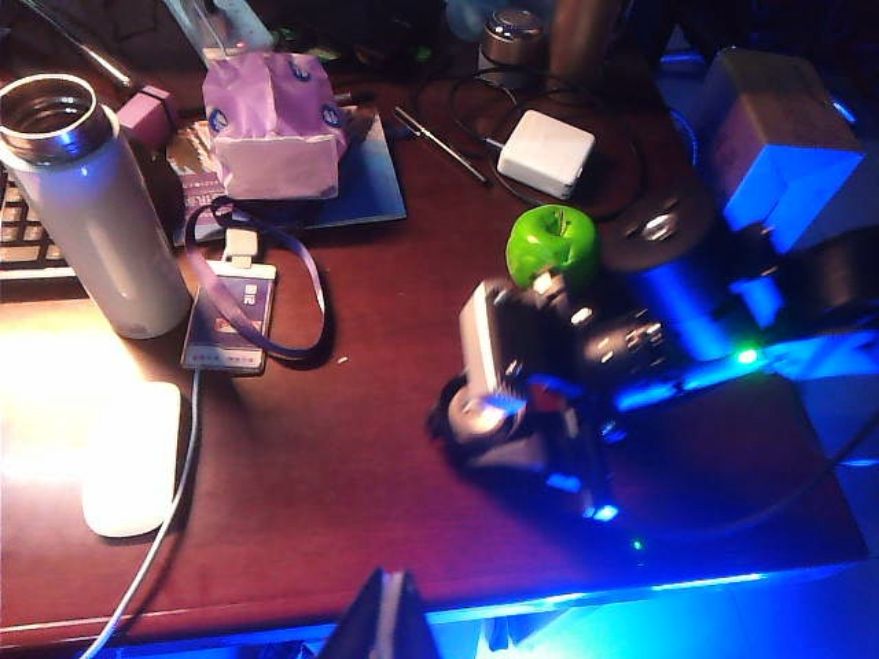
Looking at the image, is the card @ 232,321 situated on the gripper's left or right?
The answer is left.
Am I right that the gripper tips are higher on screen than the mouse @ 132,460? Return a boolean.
False.
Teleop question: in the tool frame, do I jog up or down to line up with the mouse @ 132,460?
The gripper should go down.
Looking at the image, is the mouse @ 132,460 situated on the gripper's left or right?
The answer is left.
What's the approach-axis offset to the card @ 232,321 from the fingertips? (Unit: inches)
The card @ 232,321 is 15 inches ahead.
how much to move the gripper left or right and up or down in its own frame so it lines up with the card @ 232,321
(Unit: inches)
It's 7 inches to the left and 6 inches down in the gripper's frame.
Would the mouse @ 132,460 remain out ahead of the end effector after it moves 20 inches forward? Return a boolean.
False
